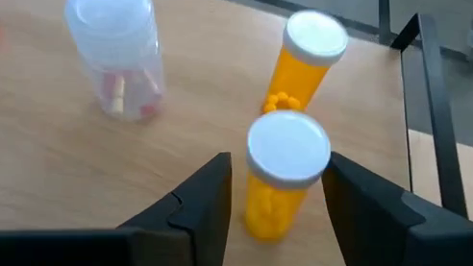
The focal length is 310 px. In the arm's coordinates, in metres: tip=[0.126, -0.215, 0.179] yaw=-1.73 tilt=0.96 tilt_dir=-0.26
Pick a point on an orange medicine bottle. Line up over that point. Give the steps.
Orange medicine bottle: pixel (269, 202)
Spot straight below the gripper: (282, 163)
Error right in the image ≈ -0.004 m
Error up in the image ≈ -0.013 m
Image right, in the arm's axes = (cos(yaw), sin(yaw)) = (cos(-1.73), sin(-1.73)) = (-0.159, -0.987)
Image up, in the arm's axes = (-sin(yaw), cos(yaw)) = (0.987, -0.159)
Move = error right * image right + error up * image up = -0.004 * (-0.159, -0.987) + (-0.013) * (0.987, -0.159) = (-0.012, 0.006) m
Goal = tip + move = (0.126, -0.215) + (-0.012, 0.006) = (0.114, -0.209) m
Distance to move = sqrt((-0.012)^2 + 0.006^2) = 0.013 m
Lined up already (within 0.02 m)? 0.013 < 0.02, so yes
